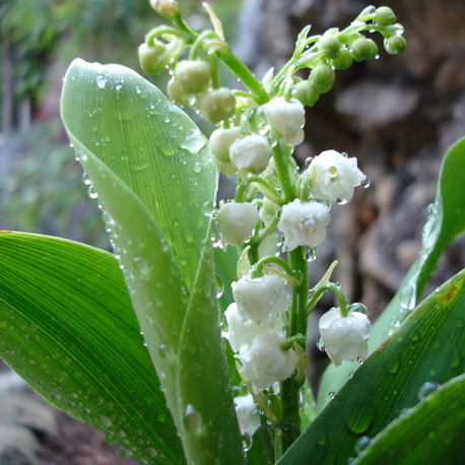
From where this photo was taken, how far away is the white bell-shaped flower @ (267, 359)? 13.0 centimetres
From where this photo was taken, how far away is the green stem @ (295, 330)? 13.6 centimetres
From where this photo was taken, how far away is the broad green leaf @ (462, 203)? 17.7 centimetres
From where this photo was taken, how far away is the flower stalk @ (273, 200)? 13.5 centimetres
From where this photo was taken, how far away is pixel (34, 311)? 14.2 centimetres
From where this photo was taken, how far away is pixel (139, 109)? 14.5 centimetres
